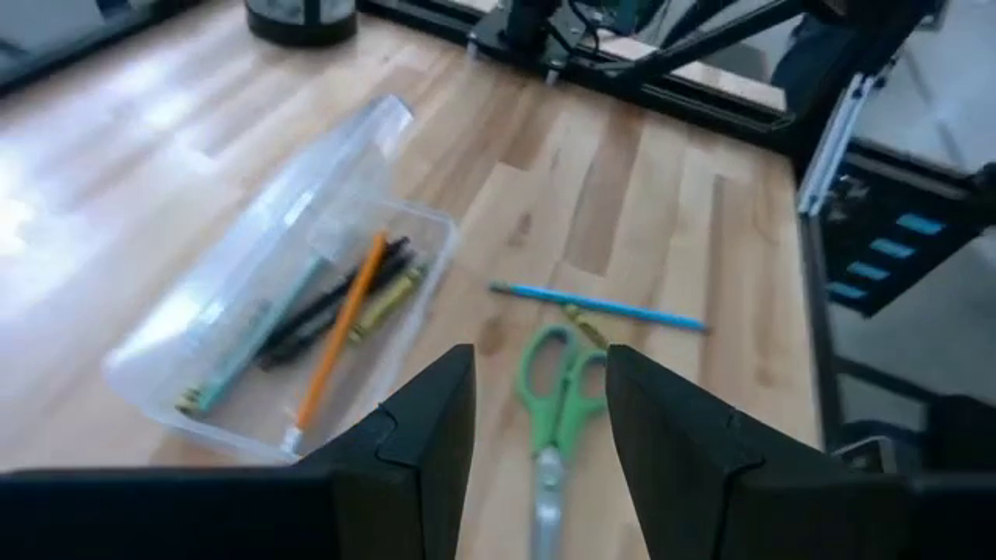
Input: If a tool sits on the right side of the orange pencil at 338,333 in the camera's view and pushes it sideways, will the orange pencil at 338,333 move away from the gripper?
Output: Yes.
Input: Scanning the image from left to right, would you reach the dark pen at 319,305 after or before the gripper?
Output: Before.
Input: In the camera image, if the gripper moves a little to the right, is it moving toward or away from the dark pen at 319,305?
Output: Away from.
